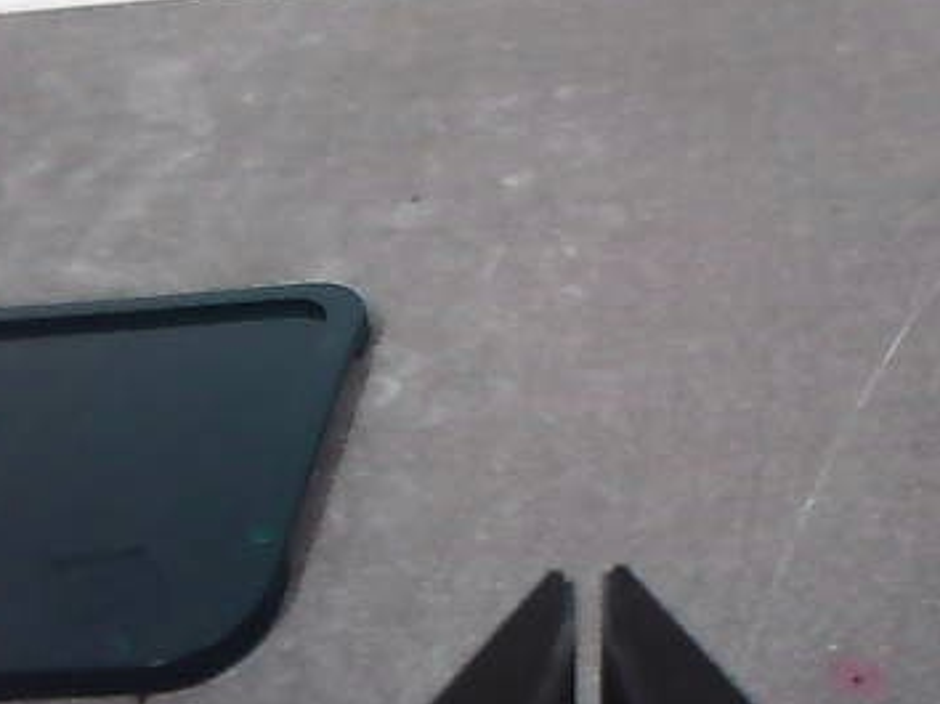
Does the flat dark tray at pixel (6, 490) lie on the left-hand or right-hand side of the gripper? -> left
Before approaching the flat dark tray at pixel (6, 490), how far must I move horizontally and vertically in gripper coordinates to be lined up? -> left by 16.0 cm, down by 9.2 cm
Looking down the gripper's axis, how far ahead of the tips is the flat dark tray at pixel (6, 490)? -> 19.0 cm
